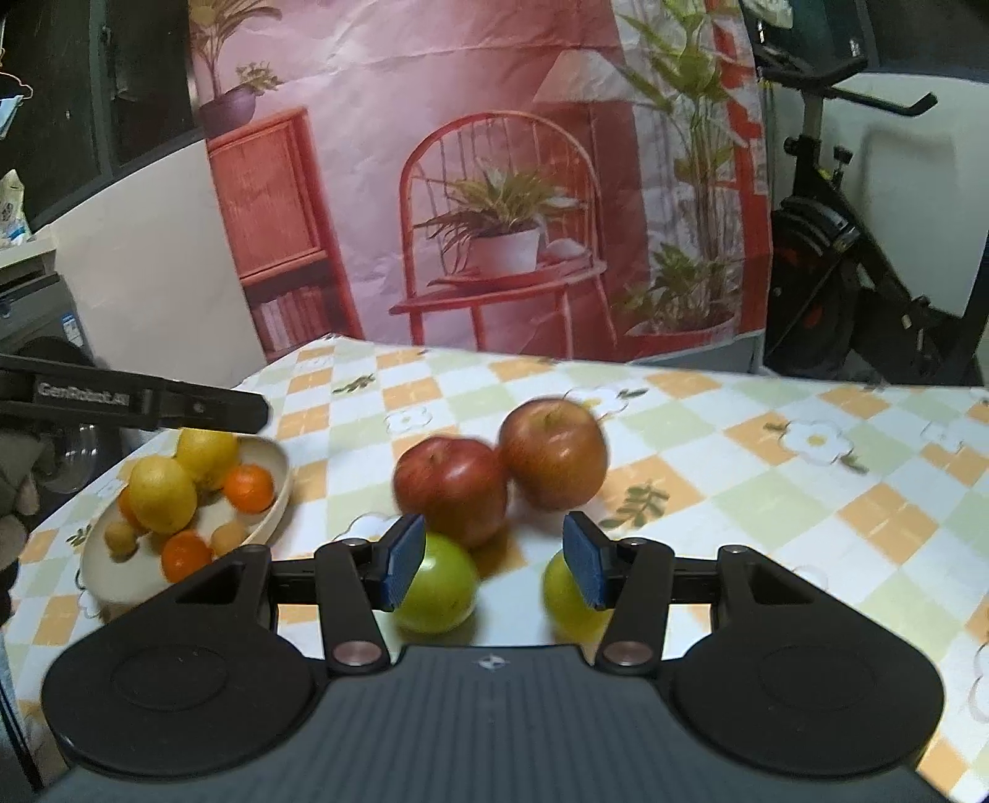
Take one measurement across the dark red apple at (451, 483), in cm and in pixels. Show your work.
True span ≈ 6.1 cm
Edges: (399, 457), (505, 510)
Span in pixels = √((505 - 399)² + (510 - 457)²) = 119 px
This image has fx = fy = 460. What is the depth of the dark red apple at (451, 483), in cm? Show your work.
Distance = focal length × true span / span in pixels = 460 × 6.1 / 119 = 23.6 cm
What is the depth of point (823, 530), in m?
0.20
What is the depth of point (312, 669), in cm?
5.1
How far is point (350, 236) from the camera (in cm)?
78.4
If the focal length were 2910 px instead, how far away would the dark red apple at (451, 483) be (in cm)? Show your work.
Distance = focal length × true span / span in pixels = 2910 × 6.1 / 119 = 149.2 cm
